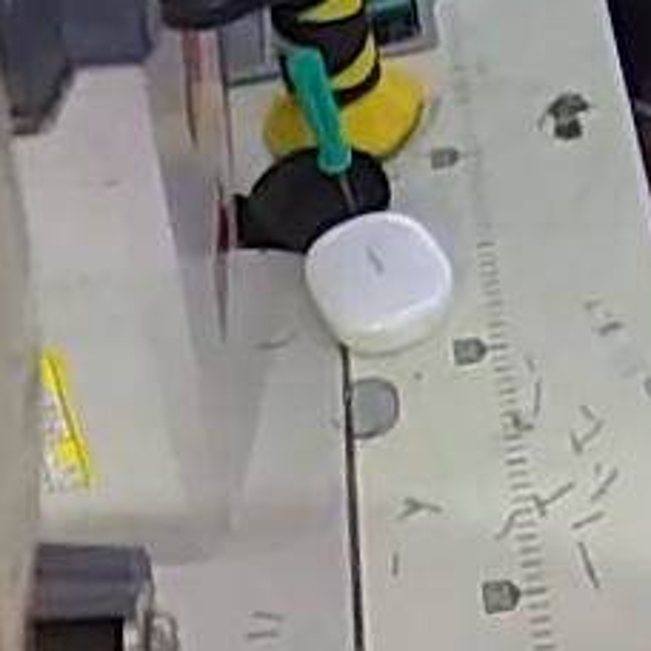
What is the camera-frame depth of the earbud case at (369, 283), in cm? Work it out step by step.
Opposite edges: (305, 283), (453, 283)
Real size across the line of sight ≈ 5.2 cm
Size in the image = 453 - 305 = 148 px
Focal length ≈ 1630 px
Depth = focal length · real size / size in the image = 1630 · 5.2 / 148 = 57.3 cm
